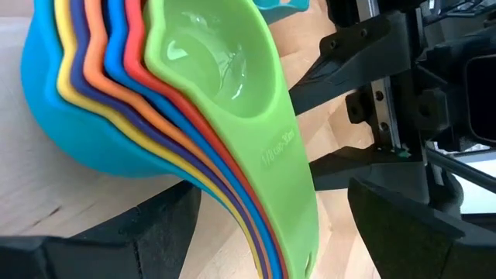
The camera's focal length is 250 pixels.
How far is the stacked handles @ [286, 194] from where the fingertips are? [inches] Format: JSON
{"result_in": 0.6}
